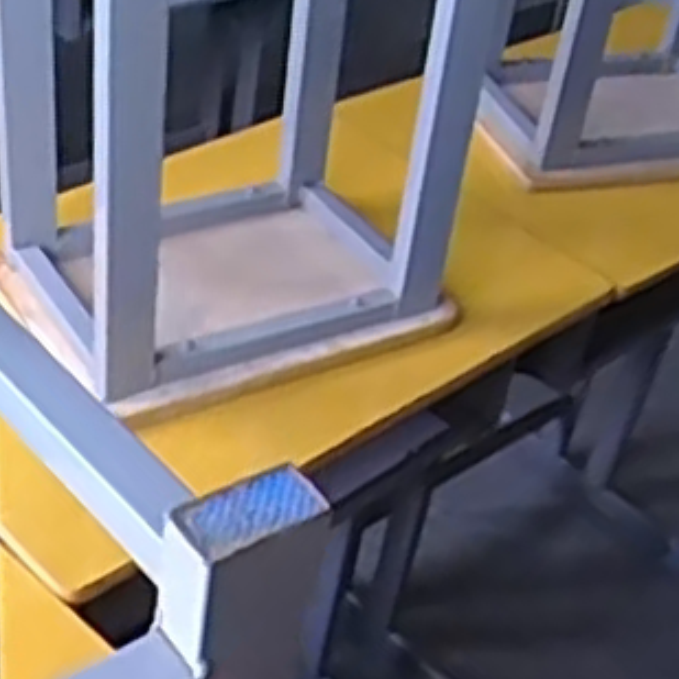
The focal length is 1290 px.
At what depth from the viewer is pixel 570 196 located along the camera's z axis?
4.211ft

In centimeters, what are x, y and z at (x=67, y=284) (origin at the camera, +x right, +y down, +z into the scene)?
(-21.3, -4.3, 99.7)

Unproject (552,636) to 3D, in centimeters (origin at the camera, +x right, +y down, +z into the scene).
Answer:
(31.1, 43.4, 188.8)

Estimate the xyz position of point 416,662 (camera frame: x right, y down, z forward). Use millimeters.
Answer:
(100, 422, 1681)

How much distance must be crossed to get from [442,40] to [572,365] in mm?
492

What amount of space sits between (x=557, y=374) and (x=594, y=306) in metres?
0.192

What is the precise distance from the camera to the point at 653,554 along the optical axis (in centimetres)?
194.6

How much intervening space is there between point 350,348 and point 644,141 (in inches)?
19.19

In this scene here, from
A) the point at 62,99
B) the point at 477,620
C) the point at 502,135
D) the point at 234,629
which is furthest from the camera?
the point at 477,620

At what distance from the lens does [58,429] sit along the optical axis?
0.402m

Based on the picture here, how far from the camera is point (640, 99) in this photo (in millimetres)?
1366

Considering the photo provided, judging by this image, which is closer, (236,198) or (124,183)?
(124,183)

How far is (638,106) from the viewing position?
4.464 feet

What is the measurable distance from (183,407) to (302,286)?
18.5 cm

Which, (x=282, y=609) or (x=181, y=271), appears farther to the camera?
(x=282, y=609)

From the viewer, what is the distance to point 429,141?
97.7 cm

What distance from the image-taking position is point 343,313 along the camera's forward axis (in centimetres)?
101.5

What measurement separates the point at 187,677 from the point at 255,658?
1.301 m

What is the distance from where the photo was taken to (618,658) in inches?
74.32

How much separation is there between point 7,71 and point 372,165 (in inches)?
17.56

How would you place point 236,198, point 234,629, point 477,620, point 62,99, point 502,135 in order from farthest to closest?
point 477,620, point 234,629, point 502,135, point 236,198, point 62,99

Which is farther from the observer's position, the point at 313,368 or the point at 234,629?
the point at 234,629

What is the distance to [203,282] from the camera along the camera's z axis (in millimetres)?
1072
